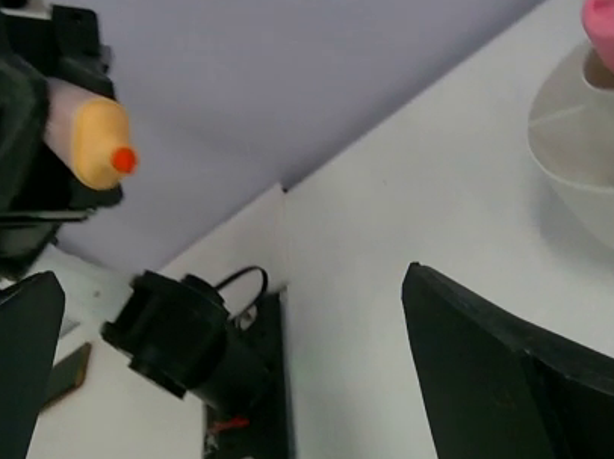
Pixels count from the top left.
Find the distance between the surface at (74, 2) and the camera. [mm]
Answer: About 587 mm from the camera.
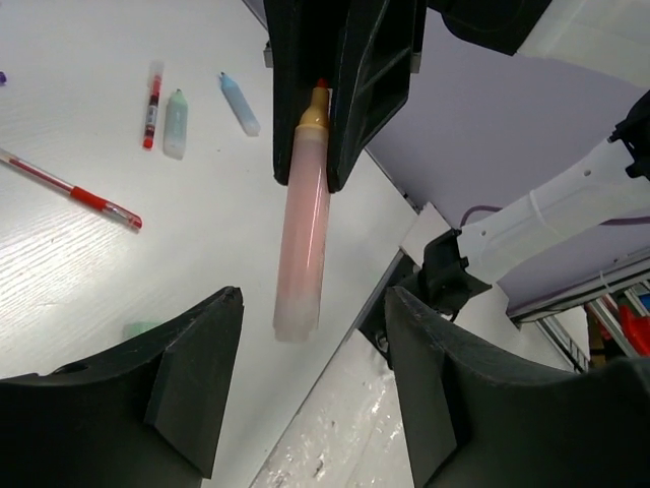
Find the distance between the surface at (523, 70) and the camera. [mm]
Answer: About 627 mm from the camera.
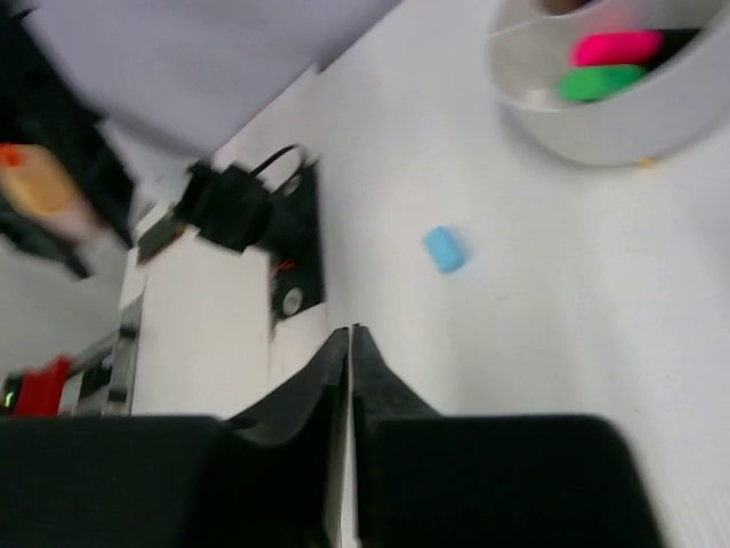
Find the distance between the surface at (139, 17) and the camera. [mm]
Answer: About 582 mm from the camera.
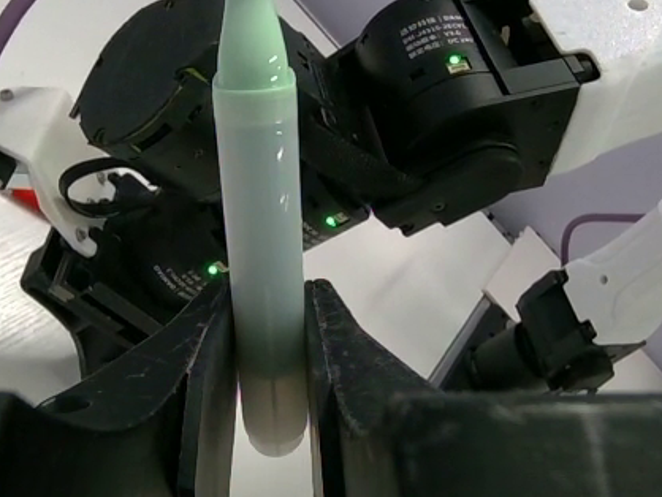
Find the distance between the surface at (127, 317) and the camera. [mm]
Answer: About 273 mm from the camera.
